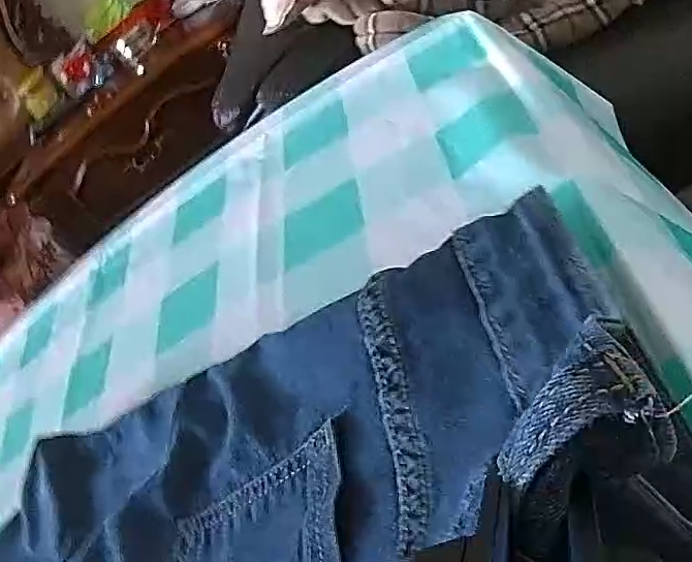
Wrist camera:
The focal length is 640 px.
The z-distance from the camera to the spot at pixel (277, 213) is 41.9cm.
The 3D distance between the spot at pixel (350, 92) and the pants at pixel (222, 480) comes to 31.3cm.
Going straight from the spot at pixel (313, 400) to the spot at pixel (333, 438) covers 2.3cm.
The distance separating the spot at pixel (283, 360) and the spot at pixel (277, 213) is roughly 16.8cm.
Seen from the camera, the pants at pixel (222, 480) lies at a depth of 26.8cm.
